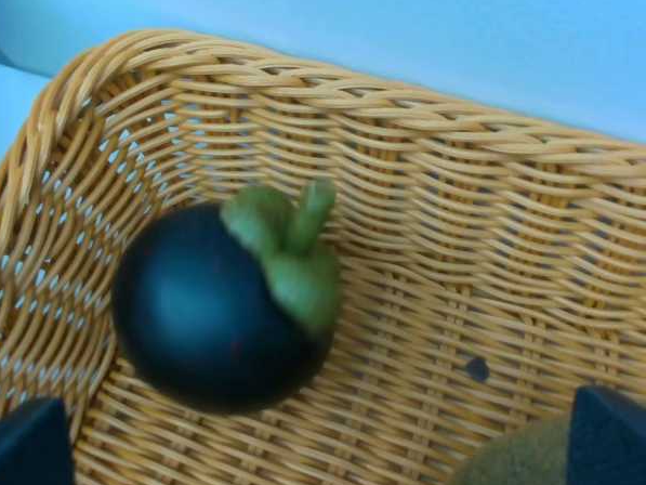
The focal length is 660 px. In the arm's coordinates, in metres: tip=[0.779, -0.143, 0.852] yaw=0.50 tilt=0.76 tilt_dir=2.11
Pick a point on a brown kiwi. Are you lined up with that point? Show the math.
Brown kiwi: pixel (506, 476)
Going straight down, the gripper lands at: (311, 455)
Offset right in the picture: about 0.045 m
Offset up in the picture: about -0.007 m
Picture right, in the arm's axes = (cos(yaw), sin(yaw)) = (cos(0.50), sin(0.50)) = (0.878, 0.479)
Picture up, in the arm's axes = (-sin(yaw), cos(yaw)) = (-0.479, 0.878)
Move = offset right * picture right + offset up * picture up = 0.045 * (0.878, 0.479) + (-0.007) * (-0.479, 0.878) = (0.043, 0.015) m
Goal = tip + move = (0.779, -0.143) + (0.043, 0.015) = (0.822, -0.128) m
Distance to move = sqrt(0.043^2 + 0.015^2) = 0.046 m
Lined up (within 0.02 m)? 0.046 >= 0.02, so no
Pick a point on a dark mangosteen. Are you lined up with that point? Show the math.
Dark mangosteen: pixel (213, 310)
Going straight down, the gripper lands at: (311, 455)
Offset right in the picture: about -0.026 m
Offset up in the picture: about 0.032 m
Picture right, in the arm's axes = (cos(yaw), sin(yaw)) = (cos(0.50), sin(0.50)) = (0.878, 0.479)
Picture up, in the arm's axes = (-sin(yaw), cos(yaw)) = (-0.479, 0.878)
Move = offset right * picture right + offset up * picture up = -0.026 * (0.878, 0.479) + 0.032 * (-0.479, 0.878) = (-0.038, 0.016) m
Goal = tip + move = (0.779, -0.143) + (-0.038, 0.016) = (0.741, -0.127) m
Distance to move = sqrt((-0.038)^2 + 0.016^2) = 0.041 m
Lined up (within 0.02 m)? 0.041 >= 0.02, so no
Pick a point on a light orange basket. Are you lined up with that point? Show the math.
Light orange basket: pixel (333, 82)
Going straight down, the gripper lands at: (311, 455)
Offset right in the picture: about 0.006 m
Offset up in the picture: about 0.097 m
Picture right, in the arm's axes = (cos(yaw), sin(yaw)) = (cos(0.50), sin(0.50)) = (0.878, 0.479)
Picture up, in the arm's axes = (-sin(yaw), cos(yaw)) = (-0.479, 0.878)
Move = offset right * picture right + offset up * picture up = 0.006 * (0.878, 0.479) + 0.097 * (-0.479, 0.878) = (-0.041, 0.088) m
Goal = tip + move = (0.779, -0.143) + (-0.041, 0.088) = (0.738, -0.055) m
Distance to move = sqrt((-0.041)^2 + 0.088^2) = 0.097 m
Lined up (within 0.02 m)? 0.097 >= 0.02, so no
